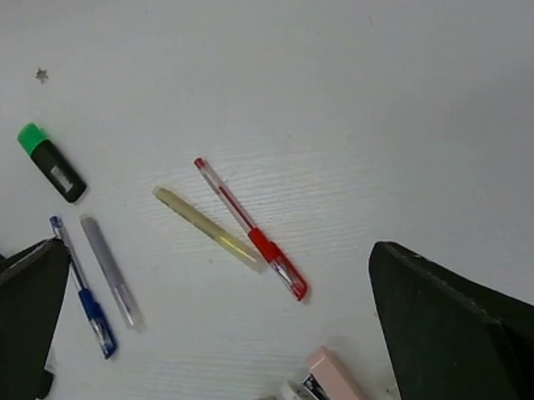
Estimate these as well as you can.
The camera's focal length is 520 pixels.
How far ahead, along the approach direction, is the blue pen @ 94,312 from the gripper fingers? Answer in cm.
~12.2 cm
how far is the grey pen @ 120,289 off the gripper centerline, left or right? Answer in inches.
left by 3.2 in
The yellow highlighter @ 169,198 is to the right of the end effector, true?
nope
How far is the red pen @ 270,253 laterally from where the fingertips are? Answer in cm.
right by 4.0 cm
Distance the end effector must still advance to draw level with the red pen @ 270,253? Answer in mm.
~130 mm
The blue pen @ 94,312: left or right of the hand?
left
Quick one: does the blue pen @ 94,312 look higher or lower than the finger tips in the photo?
lower
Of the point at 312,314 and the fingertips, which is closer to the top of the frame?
the fingertips
